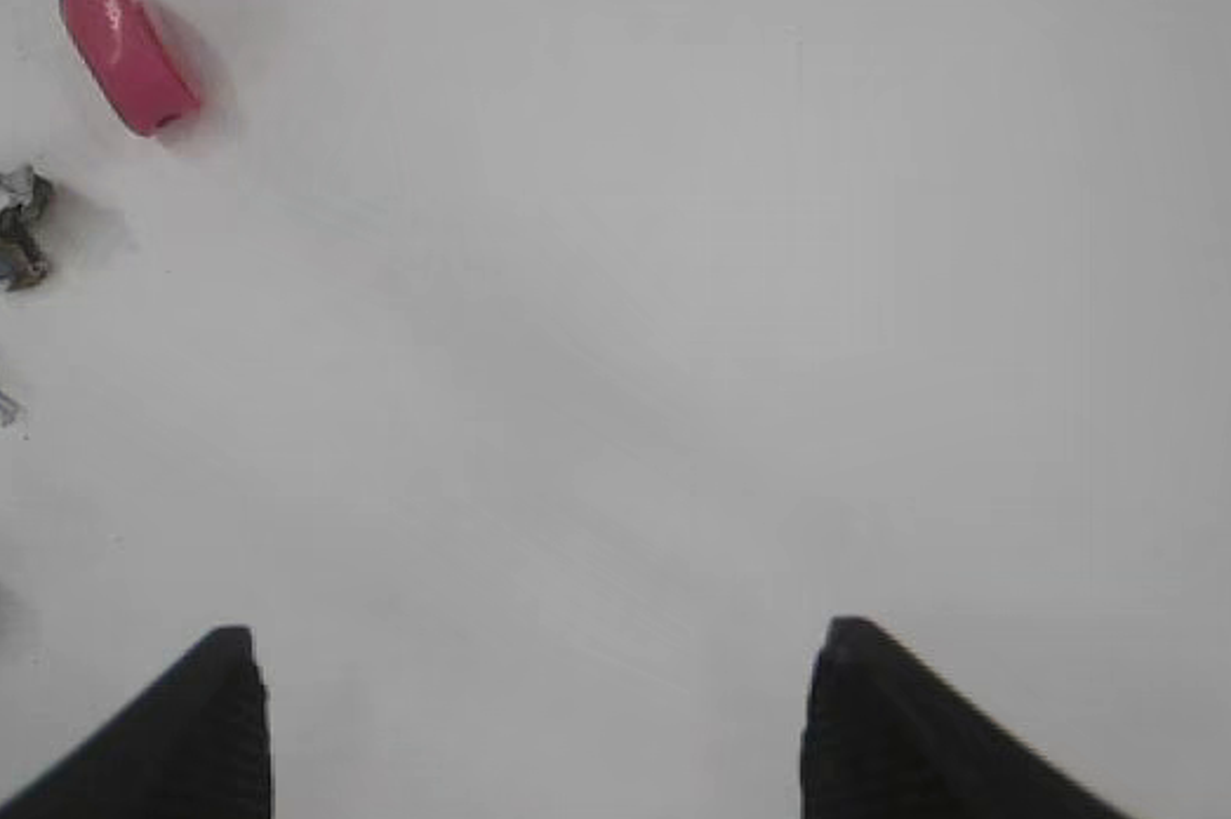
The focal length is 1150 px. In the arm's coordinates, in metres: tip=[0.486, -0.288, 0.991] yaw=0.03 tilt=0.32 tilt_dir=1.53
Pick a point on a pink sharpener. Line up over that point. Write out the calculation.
Pink sharpener: at (130, 48)
Going straight down, the gripper lands at: (502, 425)
Error right in the image ~ -0.091 m
Error up in the image ~ 0.096 m
Image right, in the arm's axes = (cos(yaw), sin(yaw)) = (cos(0.03), sin(0.03)) = (1.000, 0.030)
Image up, in the arm's axes = (-sin(yaw), cos(yaw)) = (-0.030, 1.000)
Move = error right * image right + error up * image up = -0.091 * (1.000, 0.030) + 0.096 * (-0.030, 1.000) = (-0.094, 0.093) m
New position = tip + move = (0.486, -0.288) + (-0.094, 0.093) = (0.392, -0.195) m
Length of the move = sqrt((-0.094)**2 + 0.093**2) = 0.132 m
Lined up already (within 0.02 m)? 0.132 >= 0.02, so no
